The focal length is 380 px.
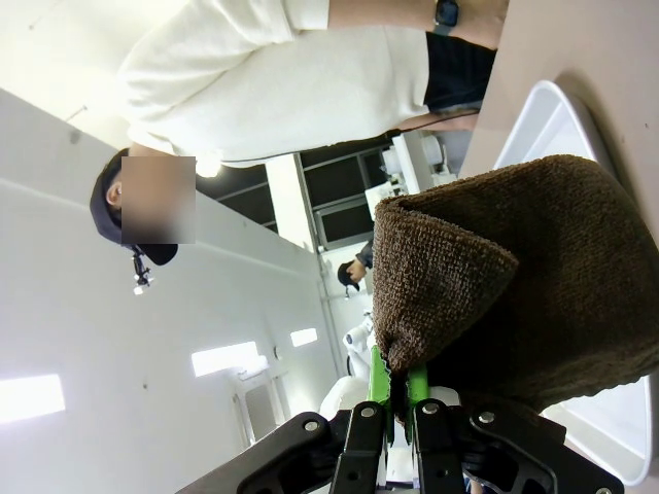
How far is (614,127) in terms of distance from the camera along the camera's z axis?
0.198 meters

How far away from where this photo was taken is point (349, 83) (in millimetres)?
560

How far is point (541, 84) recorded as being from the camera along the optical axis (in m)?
0.256

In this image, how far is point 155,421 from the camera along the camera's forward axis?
195.8 cm

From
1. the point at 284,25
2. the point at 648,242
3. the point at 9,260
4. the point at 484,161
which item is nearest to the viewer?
the point at 648,242

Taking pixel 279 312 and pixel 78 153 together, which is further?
pixel 279 312

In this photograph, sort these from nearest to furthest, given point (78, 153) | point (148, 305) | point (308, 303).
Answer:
point (78, 153), point (148, 305), point (308, 303)

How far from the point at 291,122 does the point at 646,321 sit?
597mm

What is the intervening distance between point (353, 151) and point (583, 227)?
6.121 metres

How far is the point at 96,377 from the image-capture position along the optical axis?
165.4 centimetres

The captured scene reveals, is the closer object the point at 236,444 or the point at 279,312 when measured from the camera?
the point at 236,444

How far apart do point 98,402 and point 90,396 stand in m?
0.060

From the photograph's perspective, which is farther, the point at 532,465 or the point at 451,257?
the point at 451,257

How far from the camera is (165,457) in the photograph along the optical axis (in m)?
1.905

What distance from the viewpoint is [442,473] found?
0.074m

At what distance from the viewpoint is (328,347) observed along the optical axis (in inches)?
210.68

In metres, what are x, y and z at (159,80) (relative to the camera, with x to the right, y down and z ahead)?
(-0.240, -0.258, 0.470)

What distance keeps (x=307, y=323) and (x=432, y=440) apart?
482.1 cm

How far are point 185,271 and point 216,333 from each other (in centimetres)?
56.4

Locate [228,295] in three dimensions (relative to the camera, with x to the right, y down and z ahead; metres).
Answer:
(-0.842, 0.330, 3.215)

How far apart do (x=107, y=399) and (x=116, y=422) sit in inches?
5.26

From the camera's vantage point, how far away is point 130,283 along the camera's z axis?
2116 millimetres

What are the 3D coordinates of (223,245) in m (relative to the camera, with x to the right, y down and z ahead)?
(-0.920, -0.118, 3.375)
